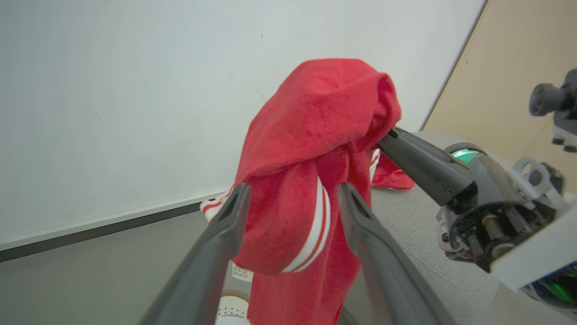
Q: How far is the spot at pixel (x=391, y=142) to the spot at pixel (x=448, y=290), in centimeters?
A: 37.7 cm
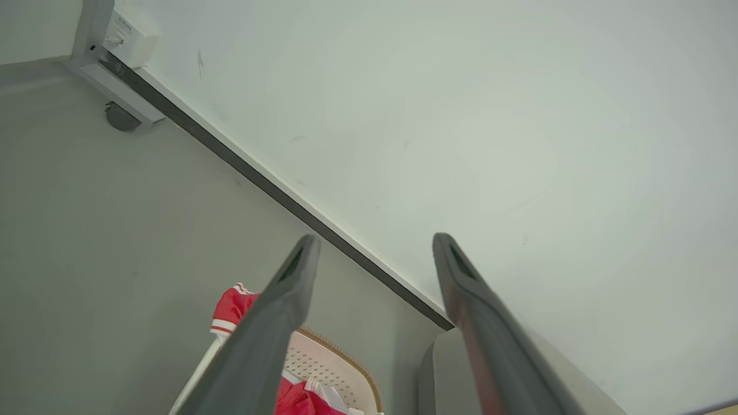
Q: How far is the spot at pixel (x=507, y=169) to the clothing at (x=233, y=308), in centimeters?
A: 65.4 cm
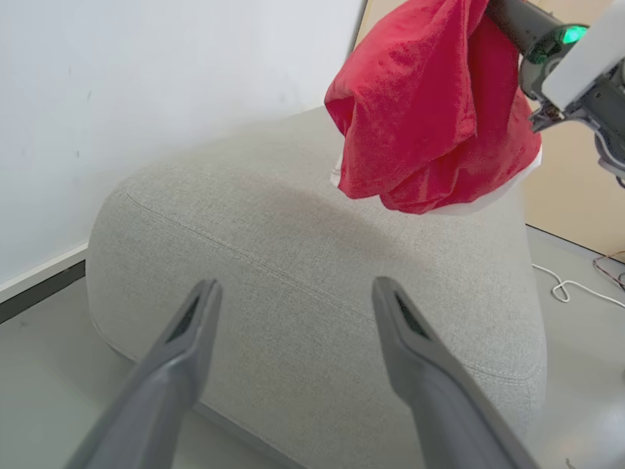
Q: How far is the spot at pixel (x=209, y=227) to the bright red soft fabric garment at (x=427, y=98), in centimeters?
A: 25.6 cm
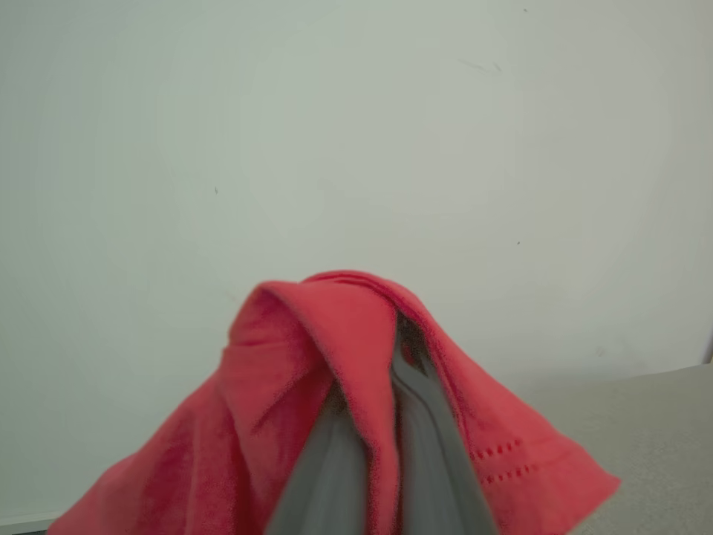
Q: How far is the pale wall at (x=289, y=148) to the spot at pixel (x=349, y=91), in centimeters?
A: 12.2 cm
